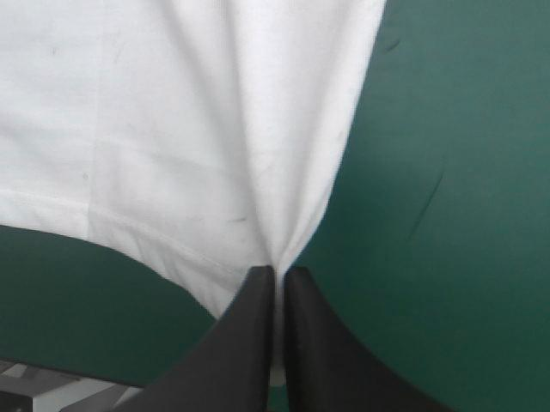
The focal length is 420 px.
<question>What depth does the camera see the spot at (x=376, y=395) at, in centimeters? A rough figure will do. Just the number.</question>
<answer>6</answer>
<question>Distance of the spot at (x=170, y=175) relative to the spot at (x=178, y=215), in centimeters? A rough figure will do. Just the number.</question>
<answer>2</answer>
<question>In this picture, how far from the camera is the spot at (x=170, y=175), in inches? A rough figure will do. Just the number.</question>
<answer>8</answer>
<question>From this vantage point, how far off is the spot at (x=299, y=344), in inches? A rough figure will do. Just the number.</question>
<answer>3</answer>
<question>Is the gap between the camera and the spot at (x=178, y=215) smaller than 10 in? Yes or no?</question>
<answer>Yes.</answer>
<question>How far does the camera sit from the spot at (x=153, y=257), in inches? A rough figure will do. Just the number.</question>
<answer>9</answer>
